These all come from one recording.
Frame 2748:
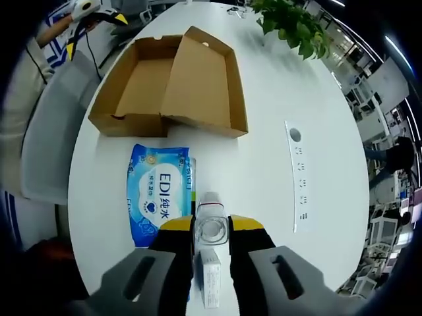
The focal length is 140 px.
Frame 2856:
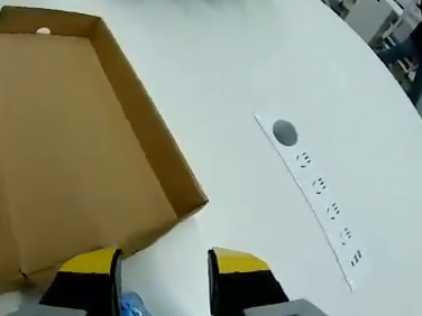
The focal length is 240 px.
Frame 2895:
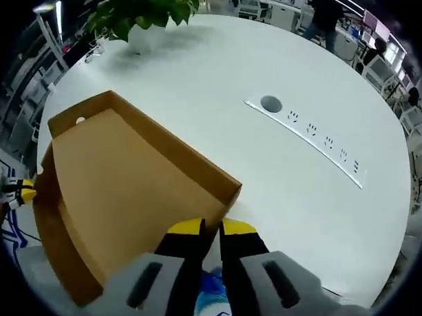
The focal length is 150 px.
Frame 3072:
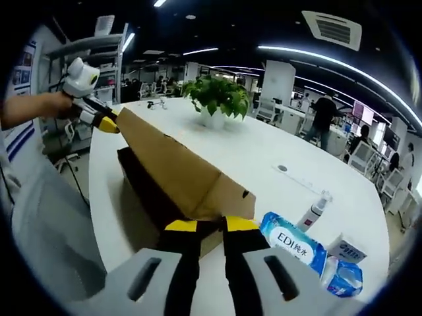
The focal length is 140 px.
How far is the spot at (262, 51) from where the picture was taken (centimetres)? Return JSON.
{"result_cm": 381.8}
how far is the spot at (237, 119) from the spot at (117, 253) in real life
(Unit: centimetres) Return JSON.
{"result_cm": 103.8}
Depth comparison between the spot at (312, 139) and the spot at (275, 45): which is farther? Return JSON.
{"result": "spot at (275, 45)"}
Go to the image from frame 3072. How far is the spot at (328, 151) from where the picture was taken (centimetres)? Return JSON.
{"result_cm": 203.1}
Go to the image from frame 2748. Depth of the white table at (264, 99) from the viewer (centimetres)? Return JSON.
{"result_cm": 34.3}
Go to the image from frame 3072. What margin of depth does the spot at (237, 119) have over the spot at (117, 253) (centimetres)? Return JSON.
{"result_cm": 86.2}
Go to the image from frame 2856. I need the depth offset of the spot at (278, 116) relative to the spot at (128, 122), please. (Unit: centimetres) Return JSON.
{"result_cm": 7.9}
